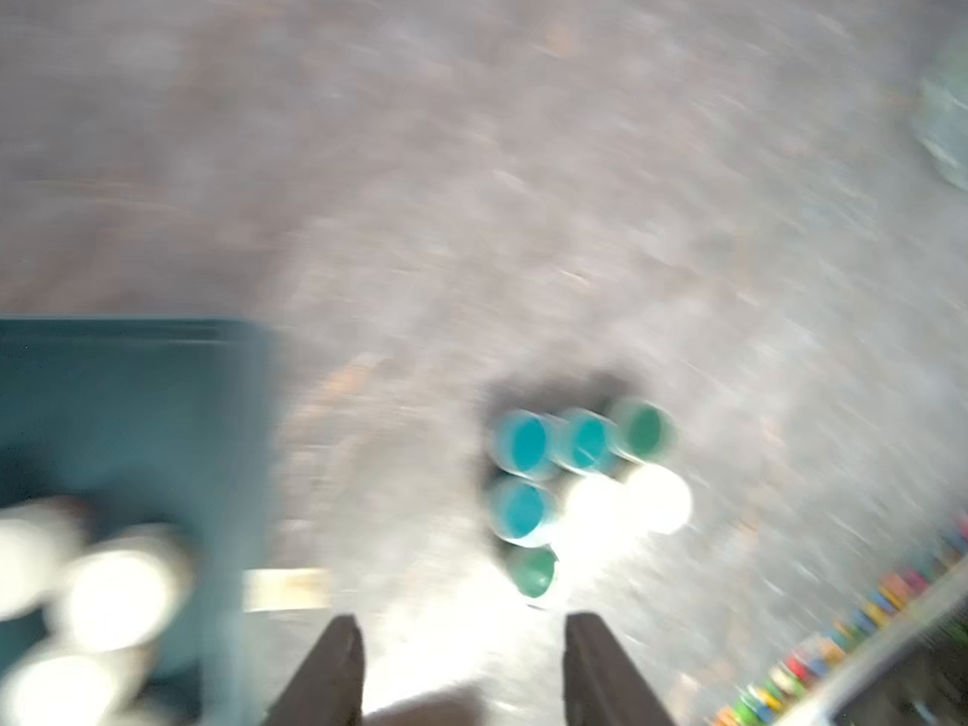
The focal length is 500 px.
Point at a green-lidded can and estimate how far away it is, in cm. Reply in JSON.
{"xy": [641, 436], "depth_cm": 28.1}
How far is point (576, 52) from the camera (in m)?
0.32
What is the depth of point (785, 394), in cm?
32.7
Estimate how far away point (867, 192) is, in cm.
33.8
